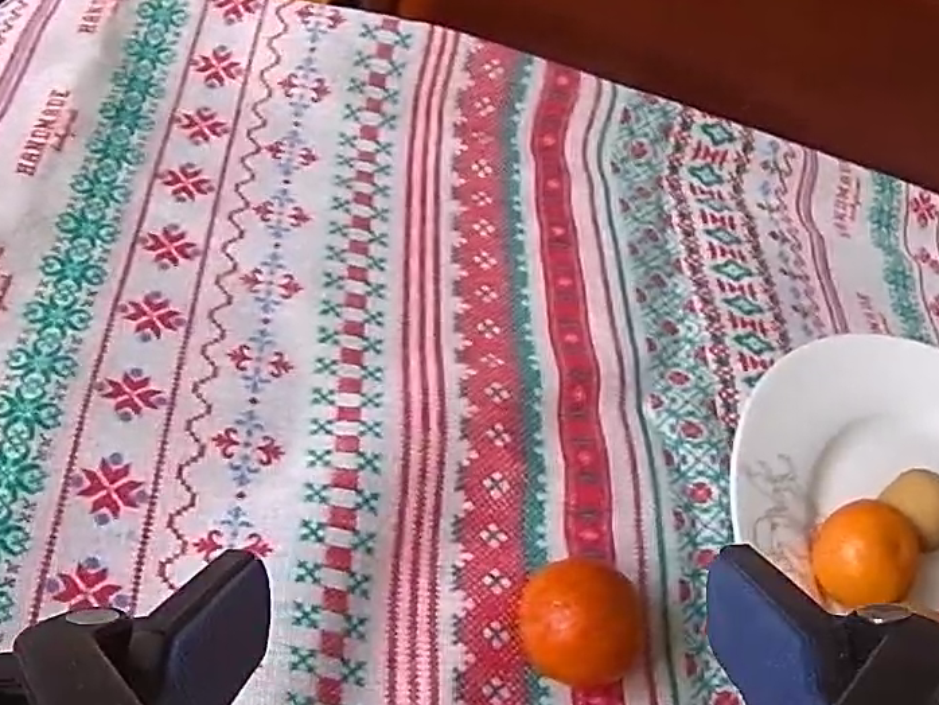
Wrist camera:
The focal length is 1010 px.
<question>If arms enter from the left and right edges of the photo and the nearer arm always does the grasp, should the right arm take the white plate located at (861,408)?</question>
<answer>yes</answer>
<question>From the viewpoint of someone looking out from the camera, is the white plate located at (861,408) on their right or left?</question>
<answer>right</answer>
